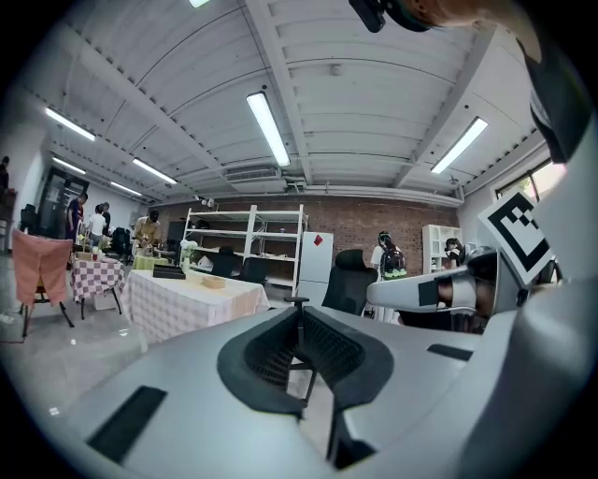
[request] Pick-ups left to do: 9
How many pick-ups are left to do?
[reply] 9 pick-ups
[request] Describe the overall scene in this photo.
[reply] A wide fisheye view shows a large indoor workspace with a white ceiling, long bright lights and a brick wall at the back. There are tables with checkered cloths, shelving and chairs, and several people are in the background. Parts of a grey and black gripper fill the foreground.
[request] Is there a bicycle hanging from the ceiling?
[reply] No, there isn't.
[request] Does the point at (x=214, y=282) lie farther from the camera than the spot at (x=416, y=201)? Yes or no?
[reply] No
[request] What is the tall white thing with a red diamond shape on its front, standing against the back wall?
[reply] A refrigerator or cabinet
